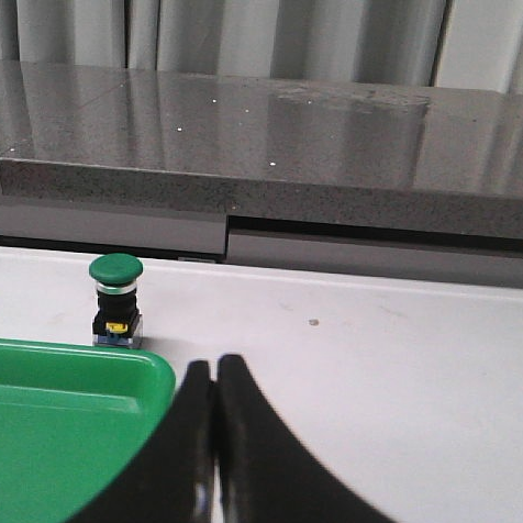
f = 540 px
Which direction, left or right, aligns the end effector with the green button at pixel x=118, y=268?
Left.
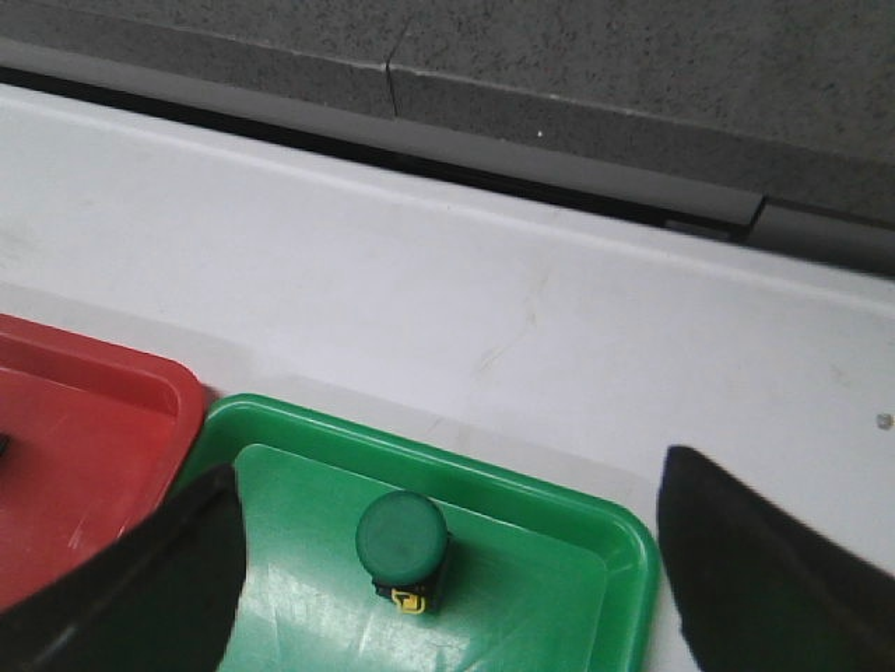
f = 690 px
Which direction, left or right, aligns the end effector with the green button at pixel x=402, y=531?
Left.
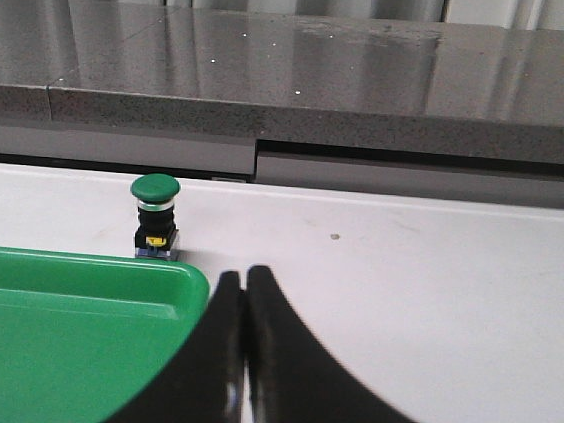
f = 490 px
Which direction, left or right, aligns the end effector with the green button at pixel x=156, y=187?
Left.
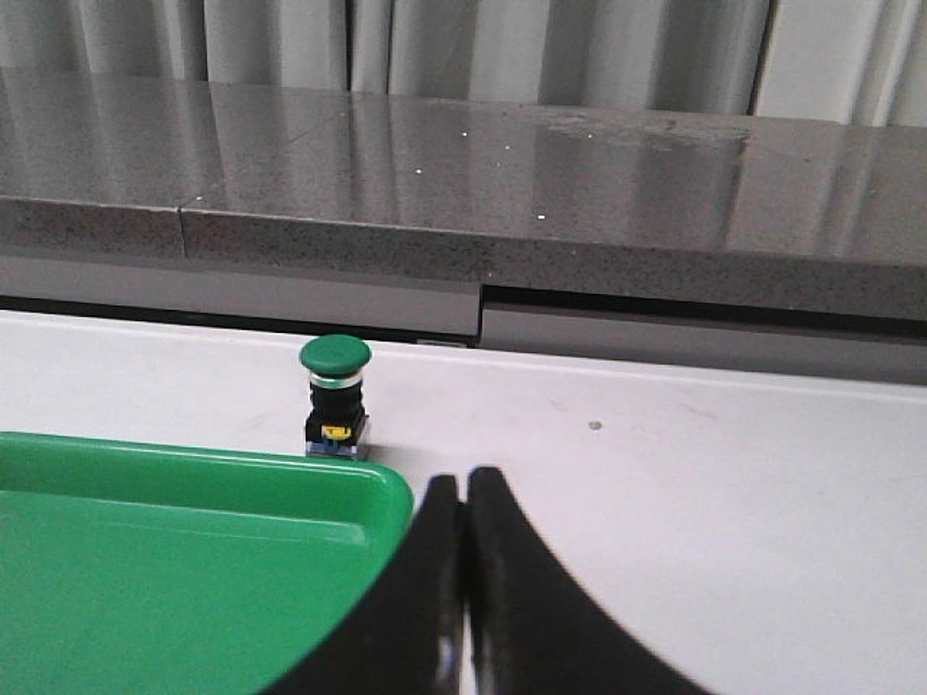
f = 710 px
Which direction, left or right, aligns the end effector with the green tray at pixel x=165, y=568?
Left.
